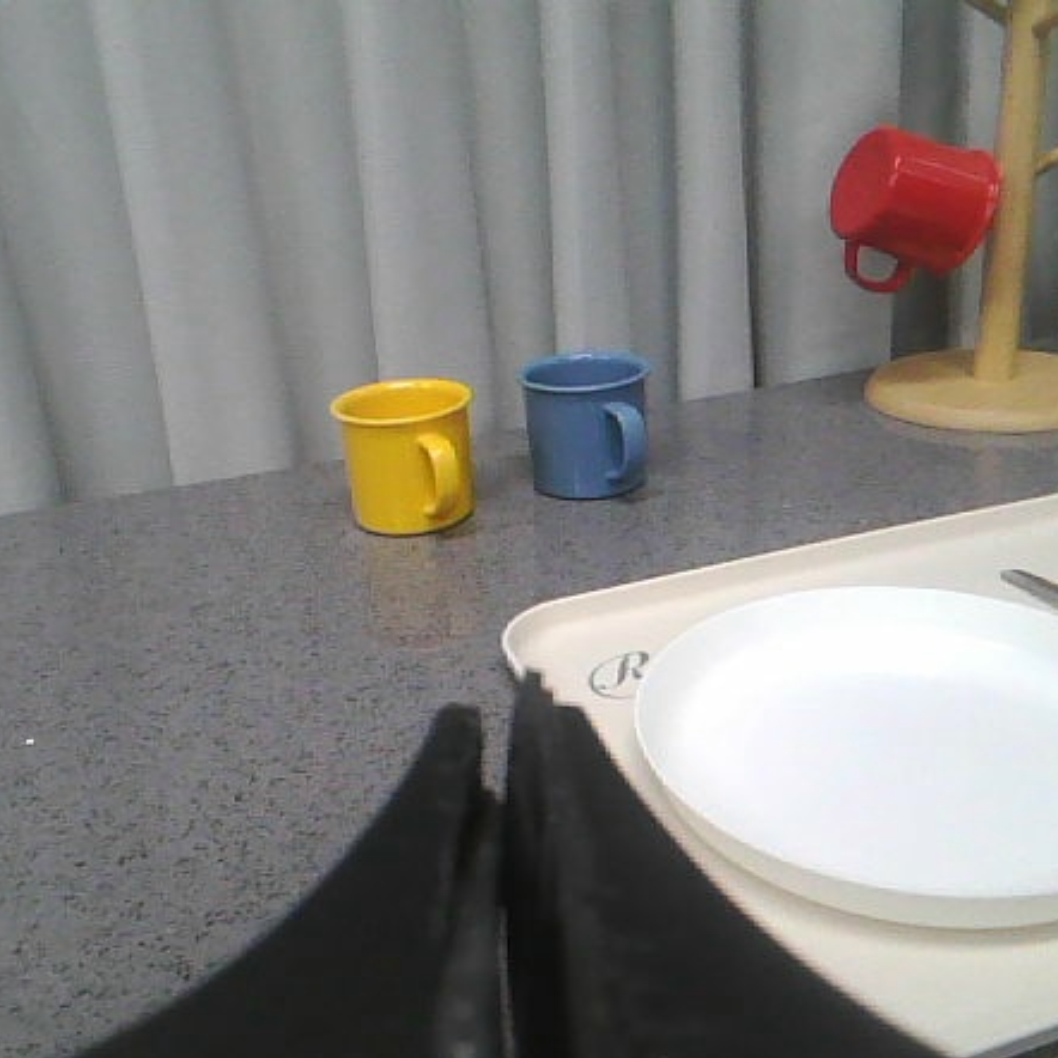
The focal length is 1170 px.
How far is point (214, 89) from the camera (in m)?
0.673
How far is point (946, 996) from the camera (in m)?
0.309
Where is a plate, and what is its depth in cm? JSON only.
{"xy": [910, 755], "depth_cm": 40.4}
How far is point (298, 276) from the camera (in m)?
0.737
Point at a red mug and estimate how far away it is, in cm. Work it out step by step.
Location: (915, 197)
Opposite edges: (831, 194), (983, 235)
Apparent size = √((983 − 831)² + (235 − 194)²) = 157 px
True size ≈ 9.4 cm
Distance from the camera = focal length × true size / apparent size = 1170 × 9.4 / 157 = 70.1 cm
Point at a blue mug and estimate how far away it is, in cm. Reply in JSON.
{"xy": [587, 429], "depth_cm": 64.4}
